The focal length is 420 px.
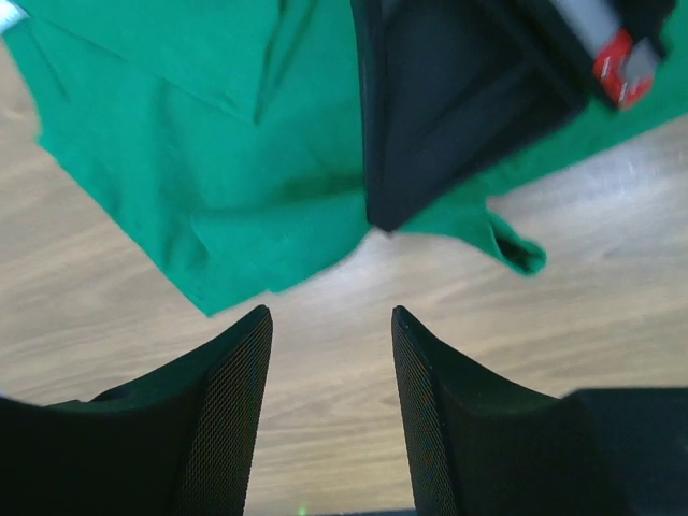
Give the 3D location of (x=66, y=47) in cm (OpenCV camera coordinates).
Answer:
(-17.0, -13.1, 25.2)

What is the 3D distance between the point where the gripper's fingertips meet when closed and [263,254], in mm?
50

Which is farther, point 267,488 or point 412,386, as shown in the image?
point 267,488

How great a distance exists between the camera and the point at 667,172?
218mm

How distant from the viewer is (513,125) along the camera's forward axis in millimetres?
132

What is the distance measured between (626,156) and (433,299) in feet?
0.43

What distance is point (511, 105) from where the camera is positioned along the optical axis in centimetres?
12.9

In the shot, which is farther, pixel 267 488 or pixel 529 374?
pixel 267 488

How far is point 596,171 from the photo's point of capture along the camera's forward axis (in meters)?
0.23

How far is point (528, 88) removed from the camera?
12.4 cm

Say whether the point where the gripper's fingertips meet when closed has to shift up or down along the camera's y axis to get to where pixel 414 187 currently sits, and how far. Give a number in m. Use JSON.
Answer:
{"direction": "up", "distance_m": 0.044}

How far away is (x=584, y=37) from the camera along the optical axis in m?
0.10

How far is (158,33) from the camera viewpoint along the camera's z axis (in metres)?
0.24

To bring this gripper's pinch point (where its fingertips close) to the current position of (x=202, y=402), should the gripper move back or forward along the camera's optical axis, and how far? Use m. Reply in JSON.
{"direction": "back", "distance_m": 0.070}

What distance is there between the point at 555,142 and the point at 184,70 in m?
0.21

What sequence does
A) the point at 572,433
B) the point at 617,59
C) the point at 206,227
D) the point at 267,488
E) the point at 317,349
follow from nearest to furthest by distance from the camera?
the point at 572,433 < the point at 617,59 < the point at 206,227 < the point at 317,349 < the point at 267,488

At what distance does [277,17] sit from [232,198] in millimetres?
107

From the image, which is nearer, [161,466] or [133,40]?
[161,466]

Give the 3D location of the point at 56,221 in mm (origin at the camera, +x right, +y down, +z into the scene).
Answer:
(-214, -31, 306)

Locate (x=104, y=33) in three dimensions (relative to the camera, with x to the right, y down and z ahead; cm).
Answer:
(-14.0, -13.3, 24.0)

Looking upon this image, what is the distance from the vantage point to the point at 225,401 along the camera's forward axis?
0.307ft

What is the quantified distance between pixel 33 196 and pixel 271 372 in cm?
21.6

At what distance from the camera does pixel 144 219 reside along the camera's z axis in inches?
10.67

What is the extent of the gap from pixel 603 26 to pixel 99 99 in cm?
27.3

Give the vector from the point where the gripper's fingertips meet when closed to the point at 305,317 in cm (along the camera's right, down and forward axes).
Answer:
(-2.3, 2.1, 14.6)

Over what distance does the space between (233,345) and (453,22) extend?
10.4 centimetres

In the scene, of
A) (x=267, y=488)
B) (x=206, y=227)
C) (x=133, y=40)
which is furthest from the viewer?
(x=267, y=488)
